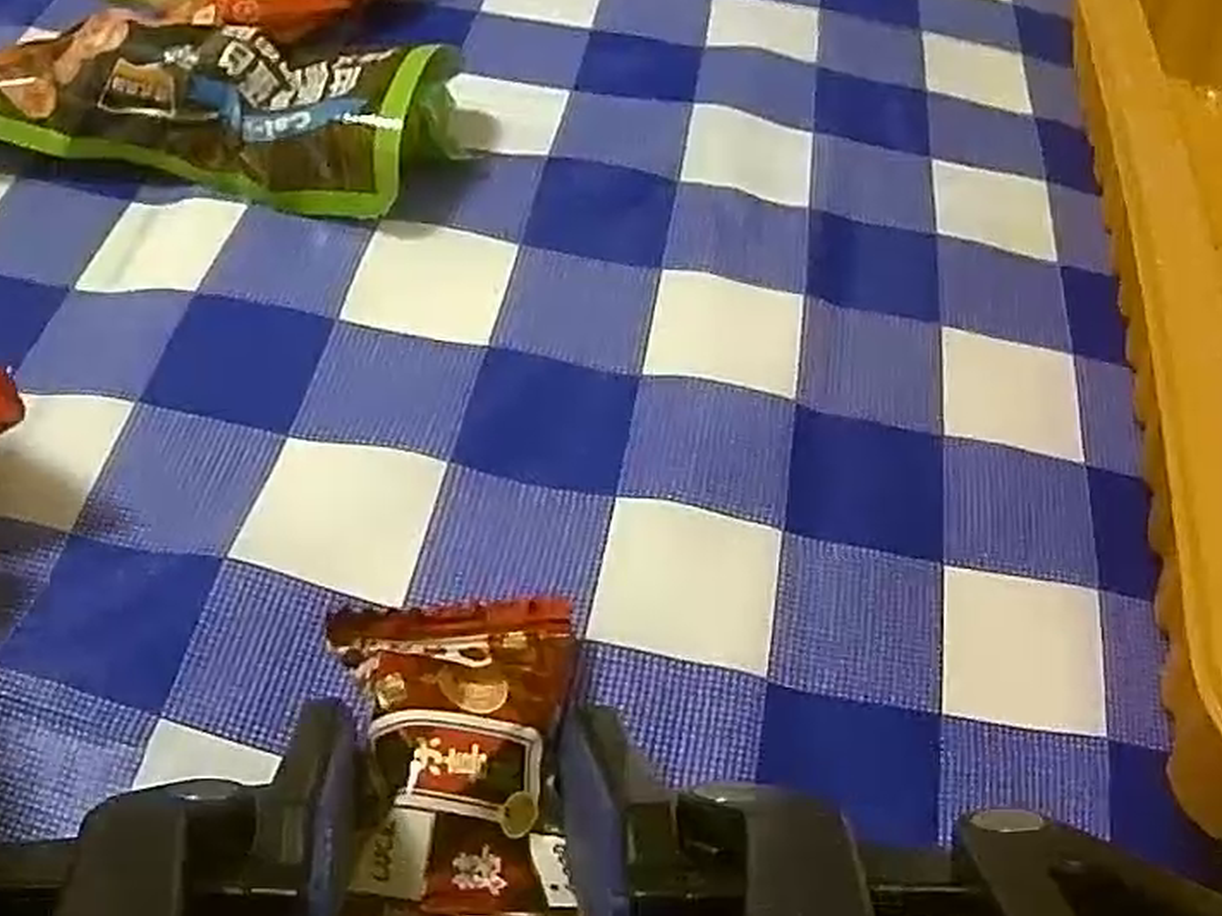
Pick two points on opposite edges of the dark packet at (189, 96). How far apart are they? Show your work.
Physical span ~ 3.1 cm
Edge pixels: (180, 176), (198, 24)
Span in pixels = sqrt((198 - 180)**2 + (176 - 24)**2) = 153 px
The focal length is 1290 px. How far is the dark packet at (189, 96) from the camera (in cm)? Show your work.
Distance = focal length * physical span / span in pixels = 1290 * 3.1 / 153 = 26.1 cm
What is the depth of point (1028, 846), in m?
0.083
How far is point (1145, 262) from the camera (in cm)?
15.2
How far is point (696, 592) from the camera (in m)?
0.192
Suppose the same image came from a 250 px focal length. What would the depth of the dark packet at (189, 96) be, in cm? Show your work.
Distance = focal length * physical span / span in pixels = 250 * 3.1 / 153 = 5.1 cm
